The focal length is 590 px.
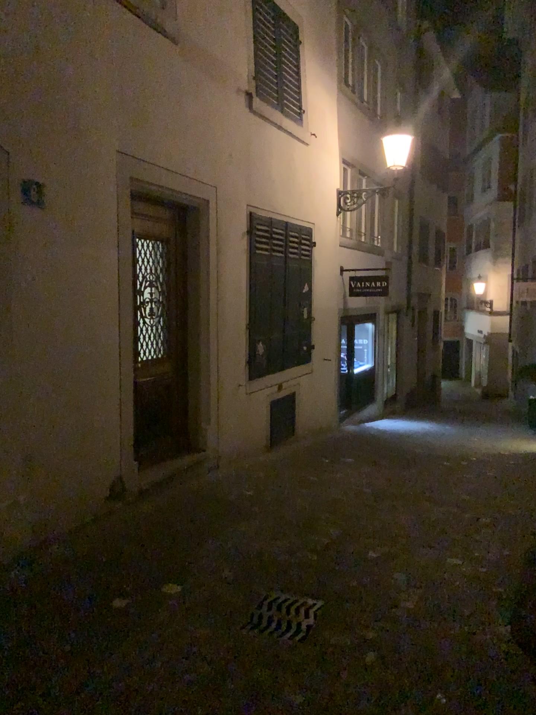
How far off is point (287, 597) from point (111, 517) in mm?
1731

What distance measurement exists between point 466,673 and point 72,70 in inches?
170

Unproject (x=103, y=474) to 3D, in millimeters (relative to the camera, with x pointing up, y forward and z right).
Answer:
(-1001, 4750, -1309)

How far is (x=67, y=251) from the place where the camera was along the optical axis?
4152 mm

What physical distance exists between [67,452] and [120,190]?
2.07 m

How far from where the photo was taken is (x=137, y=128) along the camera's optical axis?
4852 mm

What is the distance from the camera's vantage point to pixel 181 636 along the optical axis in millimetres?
3049

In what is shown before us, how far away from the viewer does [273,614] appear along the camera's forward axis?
3.31 m

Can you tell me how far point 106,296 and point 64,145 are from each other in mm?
1138

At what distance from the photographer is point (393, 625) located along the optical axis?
3.13 metres

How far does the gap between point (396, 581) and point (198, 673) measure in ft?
4.80

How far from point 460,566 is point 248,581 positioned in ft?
4.54

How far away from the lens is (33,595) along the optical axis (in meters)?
3.37

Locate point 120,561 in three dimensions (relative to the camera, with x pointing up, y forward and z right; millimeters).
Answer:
(-1397, 3916, -969)

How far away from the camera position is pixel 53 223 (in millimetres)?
4000

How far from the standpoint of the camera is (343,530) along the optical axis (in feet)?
14.9

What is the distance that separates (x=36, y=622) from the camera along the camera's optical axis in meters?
3.12

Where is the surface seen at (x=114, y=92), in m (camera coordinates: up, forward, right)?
(1.98, 4.56, -1.17)
